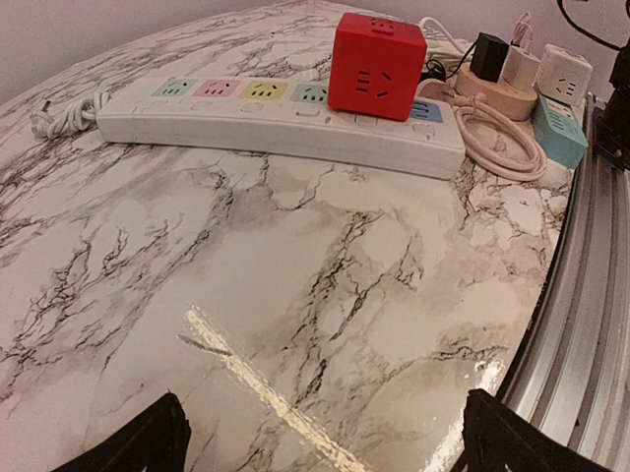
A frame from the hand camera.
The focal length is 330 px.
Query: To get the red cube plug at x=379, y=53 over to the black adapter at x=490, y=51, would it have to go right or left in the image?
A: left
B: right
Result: B: right
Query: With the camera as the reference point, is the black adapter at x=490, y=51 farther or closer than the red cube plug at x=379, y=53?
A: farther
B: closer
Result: A: farther
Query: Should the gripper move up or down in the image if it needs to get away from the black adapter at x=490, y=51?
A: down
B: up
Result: A: down
